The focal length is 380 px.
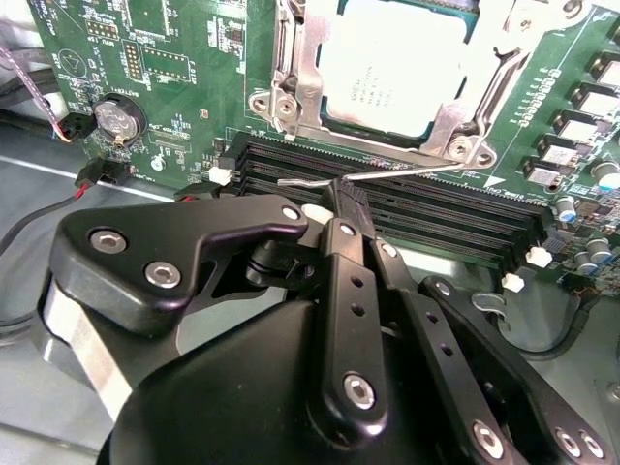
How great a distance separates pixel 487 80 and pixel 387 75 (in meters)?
0.033

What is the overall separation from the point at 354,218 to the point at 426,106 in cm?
4.8

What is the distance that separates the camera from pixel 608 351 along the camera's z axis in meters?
0.177

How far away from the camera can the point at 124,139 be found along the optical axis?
0.595ft

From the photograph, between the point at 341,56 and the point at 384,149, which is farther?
the point at 384,149

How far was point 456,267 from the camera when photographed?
0.204m

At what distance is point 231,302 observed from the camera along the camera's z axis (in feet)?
0.573

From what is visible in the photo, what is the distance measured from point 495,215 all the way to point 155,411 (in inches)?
6.35

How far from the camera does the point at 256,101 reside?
0.159 meters

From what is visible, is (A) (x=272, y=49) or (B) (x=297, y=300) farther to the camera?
(A) (x=272, y=49)

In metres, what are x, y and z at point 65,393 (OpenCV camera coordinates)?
(-0.088, 0.059, 0.137)

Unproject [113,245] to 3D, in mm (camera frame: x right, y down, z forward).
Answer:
(-37, 3, 72)

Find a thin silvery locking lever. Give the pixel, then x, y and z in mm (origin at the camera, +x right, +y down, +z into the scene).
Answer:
(407, 173), at (42, -24, 163)

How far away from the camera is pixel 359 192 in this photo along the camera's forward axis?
6.27 inches

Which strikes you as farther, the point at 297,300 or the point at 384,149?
the point at 384,149

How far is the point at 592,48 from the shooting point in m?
0.119

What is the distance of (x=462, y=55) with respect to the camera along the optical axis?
12.2cm

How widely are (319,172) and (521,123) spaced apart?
0.268 feet

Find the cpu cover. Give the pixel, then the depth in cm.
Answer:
[293,68], 13.9 cm
